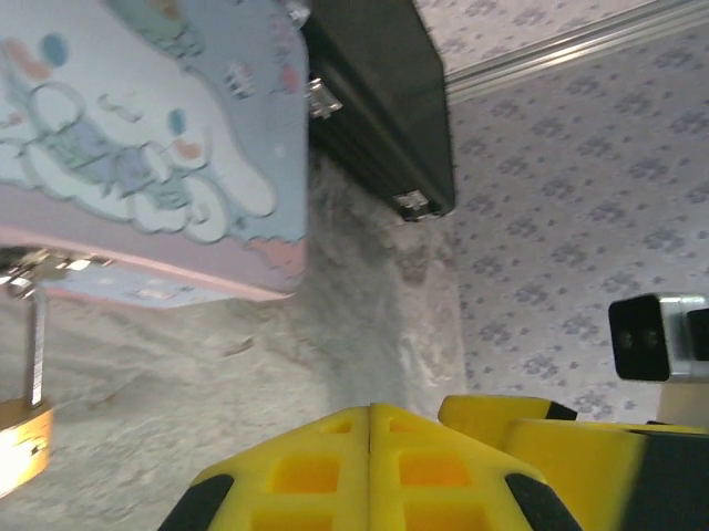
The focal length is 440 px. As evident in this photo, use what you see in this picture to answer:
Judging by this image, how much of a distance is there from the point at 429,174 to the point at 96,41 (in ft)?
1.04

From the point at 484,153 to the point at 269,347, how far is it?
65.2 cm

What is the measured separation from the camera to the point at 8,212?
88mm

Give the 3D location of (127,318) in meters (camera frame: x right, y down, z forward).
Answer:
(-0.100, 0.022, 0.186)

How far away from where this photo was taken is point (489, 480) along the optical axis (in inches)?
2.38

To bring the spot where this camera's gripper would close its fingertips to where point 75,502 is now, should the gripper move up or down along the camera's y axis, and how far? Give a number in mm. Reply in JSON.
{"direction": "down", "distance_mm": 52}

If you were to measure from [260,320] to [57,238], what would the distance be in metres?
0.17

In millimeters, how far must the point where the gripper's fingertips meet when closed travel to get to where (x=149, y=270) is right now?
76

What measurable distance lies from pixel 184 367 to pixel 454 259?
0.52 metres

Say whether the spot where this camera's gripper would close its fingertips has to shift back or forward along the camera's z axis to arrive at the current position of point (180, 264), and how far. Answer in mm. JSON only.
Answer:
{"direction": "forward", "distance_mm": 32}

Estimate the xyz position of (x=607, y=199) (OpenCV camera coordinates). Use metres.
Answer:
(0.391, -0.105, 0.682)

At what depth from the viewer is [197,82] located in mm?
140

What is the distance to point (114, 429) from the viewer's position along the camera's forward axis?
17.4 cm

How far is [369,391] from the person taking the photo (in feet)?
1.21

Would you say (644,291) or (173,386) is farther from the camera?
(644,291)

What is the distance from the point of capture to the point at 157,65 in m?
0.13

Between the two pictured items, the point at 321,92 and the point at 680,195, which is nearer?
the point at 321,92

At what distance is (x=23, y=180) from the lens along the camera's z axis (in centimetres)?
9.1

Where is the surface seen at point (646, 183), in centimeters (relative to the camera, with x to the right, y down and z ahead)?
(44.1, -12.8, 66.2)

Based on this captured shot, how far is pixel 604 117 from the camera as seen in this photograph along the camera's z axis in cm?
71.1

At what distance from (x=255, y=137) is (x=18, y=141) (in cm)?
8.2

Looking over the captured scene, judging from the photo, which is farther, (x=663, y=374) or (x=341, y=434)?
(x=663, y=374)

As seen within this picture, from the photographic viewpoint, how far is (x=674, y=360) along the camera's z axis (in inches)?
7.49

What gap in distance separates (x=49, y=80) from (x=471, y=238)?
723mm

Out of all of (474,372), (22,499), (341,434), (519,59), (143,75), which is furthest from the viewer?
(519,59)

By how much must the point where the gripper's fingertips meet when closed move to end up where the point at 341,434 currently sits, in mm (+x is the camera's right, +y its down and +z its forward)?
(-4, -6, -17)

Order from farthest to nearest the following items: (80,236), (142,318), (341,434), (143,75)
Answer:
(142,318) → (143,75) → (80,236) → (341,434)
